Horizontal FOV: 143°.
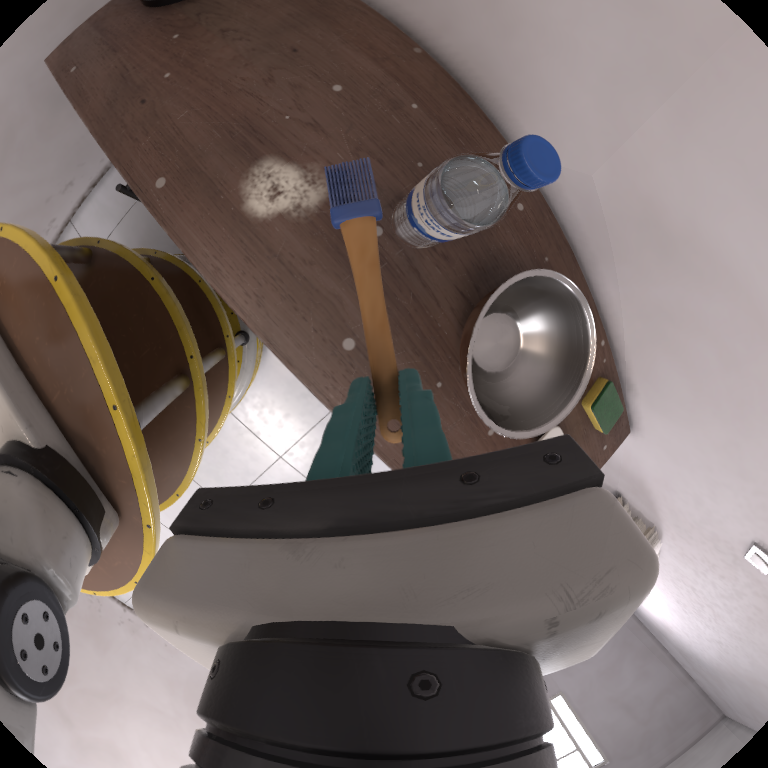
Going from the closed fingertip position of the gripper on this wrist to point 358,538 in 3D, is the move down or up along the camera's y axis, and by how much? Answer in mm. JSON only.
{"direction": "down", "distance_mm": 26}

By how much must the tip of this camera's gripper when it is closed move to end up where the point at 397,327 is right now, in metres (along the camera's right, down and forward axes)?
(0.013, -0.070, 0.167)

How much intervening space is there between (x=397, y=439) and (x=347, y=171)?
19.5 cm

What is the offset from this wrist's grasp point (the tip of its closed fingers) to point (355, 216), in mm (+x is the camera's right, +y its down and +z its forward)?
(-22, -119, 3)

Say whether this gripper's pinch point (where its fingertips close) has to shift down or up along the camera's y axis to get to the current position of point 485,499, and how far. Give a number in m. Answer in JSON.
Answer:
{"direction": "down", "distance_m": 0.019}

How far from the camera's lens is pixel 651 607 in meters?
1.12

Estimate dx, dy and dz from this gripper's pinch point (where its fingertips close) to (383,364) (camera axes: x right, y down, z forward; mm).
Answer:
(-3, -16, -2)

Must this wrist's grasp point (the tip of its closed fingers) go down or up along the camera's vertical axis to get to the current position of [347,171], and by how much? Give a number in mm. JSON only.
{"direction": "up", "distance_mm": 163}

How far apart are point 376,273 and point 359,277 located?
0.01m

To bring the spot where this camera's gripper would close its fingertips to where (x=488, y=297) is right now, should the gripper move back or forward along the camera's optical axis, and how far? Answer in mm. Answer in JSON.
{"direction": "forward", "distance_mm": 105}

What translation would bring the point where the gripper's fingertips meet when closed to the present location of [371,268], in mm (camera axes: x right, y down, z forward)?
(-10, -78, 1)

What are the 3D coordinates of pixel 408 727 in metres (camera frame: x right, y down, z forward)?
(0.003, 0.036, 0.018)

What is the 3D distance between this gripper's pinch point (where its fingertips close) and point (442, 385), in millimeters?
215

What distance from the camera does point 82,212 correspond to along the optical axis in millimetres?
698

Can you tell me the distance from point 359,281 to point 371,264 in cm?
1.4

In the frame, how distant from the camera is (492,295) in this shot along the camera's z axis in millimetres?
266

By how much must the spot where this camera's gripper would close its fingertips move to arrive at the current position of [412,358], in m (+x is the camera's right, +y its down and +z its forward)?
(0.032, -0.035, 0.183)

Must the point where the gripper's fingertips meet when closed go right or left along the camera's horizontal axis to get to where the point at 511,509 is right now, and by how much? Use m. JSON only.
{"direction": "right", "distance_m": 0.024}

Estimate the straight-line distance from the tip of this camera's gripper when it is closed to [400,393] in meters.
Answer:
0.04

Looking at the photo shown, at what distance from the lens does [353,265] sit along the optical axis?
189 mm
